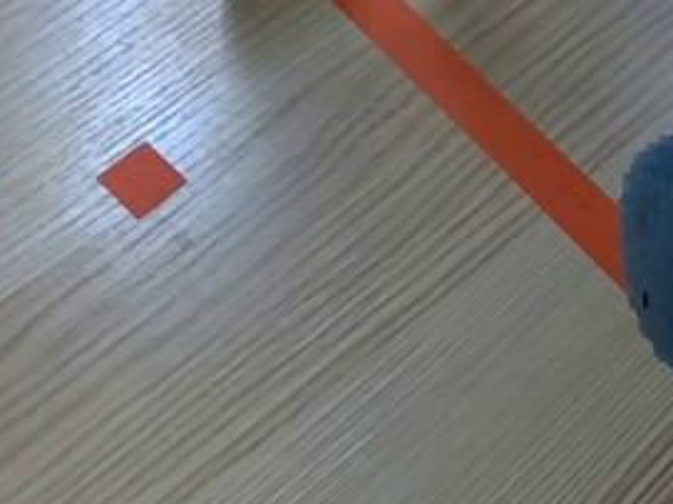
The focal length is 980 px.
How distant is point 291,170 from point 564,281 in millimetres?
88

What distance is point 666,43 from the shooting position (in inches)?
13.30

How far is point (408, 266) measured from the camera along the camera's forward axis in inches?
11.73

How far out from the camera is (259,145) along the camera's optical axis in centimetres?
30.5

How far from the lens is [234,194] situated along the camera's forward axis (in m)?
0.298

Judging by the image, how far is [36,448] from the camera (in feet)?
0.872

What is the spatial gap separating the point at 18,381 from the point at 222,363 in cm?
5.7

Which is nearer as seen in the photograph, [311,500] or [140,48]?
[311,500]

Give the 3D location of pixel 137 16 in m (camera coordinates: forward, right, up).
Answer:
(0.315, -0.066, 0.078)

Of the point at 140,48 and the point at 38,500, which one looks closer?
the point at 38,500

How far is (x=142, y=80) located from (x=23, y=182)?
1.99 inches

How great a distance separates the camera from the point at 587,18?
0.337 metres

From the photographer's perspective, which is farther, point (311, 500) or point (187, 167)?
point (187, 167)

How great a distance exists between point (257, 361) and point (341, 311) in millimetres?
29

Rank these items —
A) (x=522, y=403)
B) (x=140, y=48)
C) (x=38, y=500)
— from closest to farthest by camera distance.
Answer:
(x=38, y=500), (x=522, y=403), (x=140, y=48)

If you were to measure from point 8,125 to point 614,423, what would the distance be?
200mm

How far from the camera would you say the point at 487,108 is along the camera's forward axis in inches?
12.60

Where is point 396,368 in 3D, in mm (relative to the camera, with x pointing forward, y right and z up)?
(287, 16, -33)

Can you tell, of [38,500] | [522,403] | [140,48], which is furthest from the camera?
[140,48]

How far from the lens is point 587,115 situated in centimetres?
32.4

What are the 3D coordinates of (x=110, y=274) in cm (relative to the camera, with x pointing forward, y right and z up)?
(28.5, -6.6, -0.7)

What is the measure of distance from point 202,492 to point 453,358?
0.080 m

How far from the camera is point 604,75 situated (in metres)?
0.330
